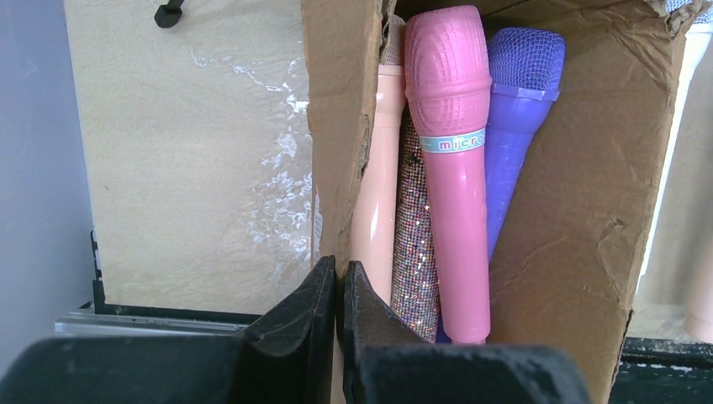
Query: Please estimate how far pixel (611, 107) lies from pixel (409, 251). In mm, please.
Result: 141 millimeters
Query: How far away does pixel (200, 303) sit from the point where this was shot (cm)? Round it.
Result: 35 centimeters
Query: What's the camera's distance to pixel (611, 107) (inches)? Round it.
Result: 8 inches
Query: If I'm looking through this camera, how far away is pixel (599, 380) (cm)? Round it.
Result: 21 centimeters
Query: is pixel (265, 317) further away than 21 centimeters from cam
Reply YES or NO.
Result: NO
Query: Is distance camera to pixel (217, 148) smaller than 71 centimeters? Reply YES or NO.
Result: YES
